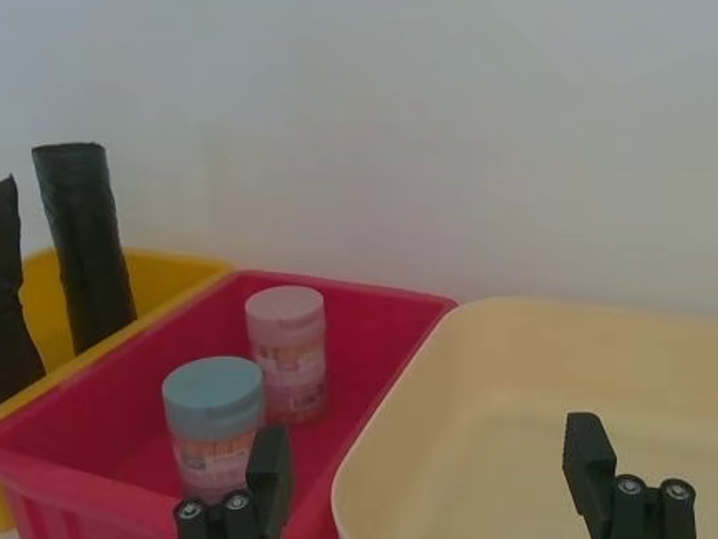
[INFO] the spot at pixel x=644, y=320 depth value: 39.6 centimeters
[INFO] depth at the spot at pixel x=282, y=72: 51.3 centimeters
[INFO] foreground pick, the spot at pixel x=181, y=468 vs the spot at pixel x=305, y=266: the spot at pixel x=181, y=468
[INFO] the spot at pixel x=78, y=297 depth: 46.0 centimeters
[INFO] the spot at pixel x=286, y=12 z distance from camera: 49.4 centimeters
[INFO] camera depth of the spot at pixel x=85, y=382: 36.3 centimeters
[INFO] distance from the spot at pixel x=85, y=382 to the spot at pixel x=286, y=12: 29.9 centimeters
